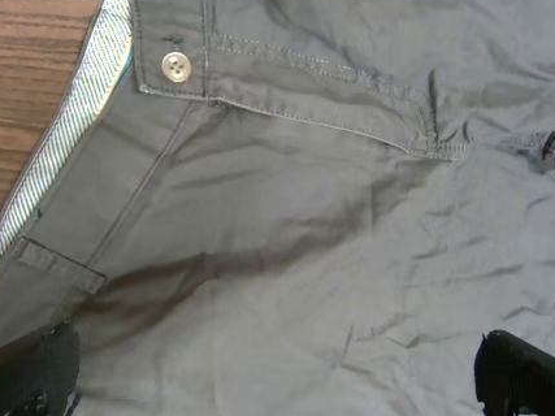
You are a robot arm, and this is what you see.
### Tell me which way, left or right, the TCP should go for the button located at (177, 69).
left

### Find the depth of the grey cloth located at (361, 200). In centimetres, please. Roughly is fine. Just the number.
28

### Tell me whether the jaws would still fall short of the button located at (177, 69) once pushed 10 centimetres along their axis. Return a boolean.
true

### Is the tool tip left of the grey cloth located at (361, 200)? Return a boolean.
true

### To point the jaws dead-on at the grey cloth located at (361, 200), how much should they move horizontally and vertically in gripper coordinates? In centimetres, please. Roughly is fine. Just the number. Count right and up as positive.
5, -5

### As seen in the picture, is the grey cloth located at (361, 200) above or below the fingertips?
above

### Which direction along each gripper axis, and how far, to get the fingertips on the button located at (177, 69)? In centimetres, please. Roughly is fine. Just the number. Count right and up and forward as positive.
-6, 3, 17

